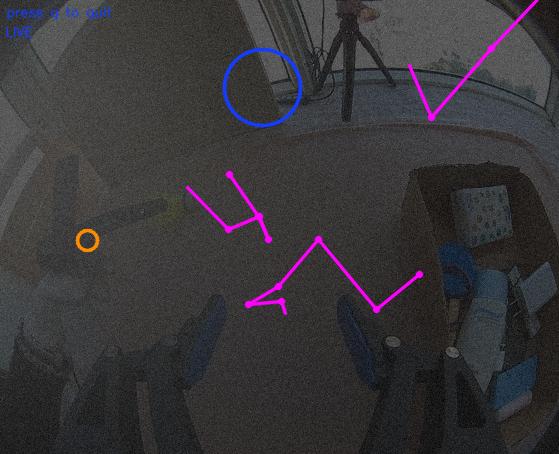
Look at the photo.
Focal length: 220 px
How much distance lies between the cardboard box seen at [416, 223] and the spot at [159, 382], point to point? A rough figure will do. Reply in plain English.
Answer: Around 19 cm.
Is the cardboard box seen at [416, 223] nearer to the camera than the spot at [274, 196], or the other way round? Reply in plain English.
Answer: Looks like the cardboard box seen at [416, 223].
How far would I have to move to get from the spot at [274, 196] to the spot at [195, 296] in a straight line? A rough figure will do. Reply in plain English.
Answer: About 16 cm, straight-line.
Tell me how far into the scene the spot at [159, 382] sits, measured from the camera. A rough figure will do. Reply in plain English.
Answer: That's 5 cm.
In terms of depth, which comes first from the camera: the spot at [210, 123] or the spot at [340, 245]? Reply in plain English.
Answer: The closer one is the spot at [340, 245].
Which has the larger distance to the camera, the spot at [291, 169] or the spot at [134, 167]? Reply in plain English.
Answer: My answer is the spot at [134, 167].
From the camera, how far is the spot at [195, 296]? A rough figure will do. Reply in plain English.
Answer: Roughly 24 cm.
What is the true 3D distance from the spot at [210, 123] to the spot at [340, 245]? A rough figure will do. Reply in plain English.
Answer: About 33 cm.
